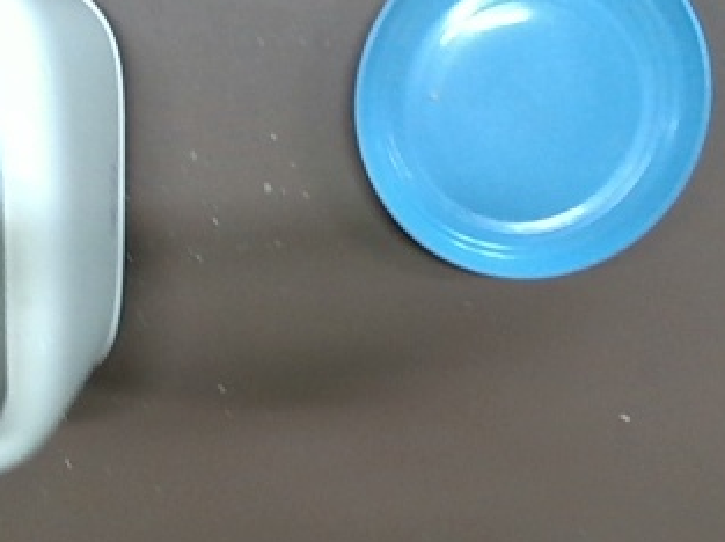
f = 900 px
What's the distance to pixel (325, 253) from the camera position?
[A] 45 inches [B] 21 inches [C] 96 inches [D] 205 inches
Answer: B
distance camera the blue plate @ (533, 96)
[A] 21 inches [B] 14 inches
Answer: A
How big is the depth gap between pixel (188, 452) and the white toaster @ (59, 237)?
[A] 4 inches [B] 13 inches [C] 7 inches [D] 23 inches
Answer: C
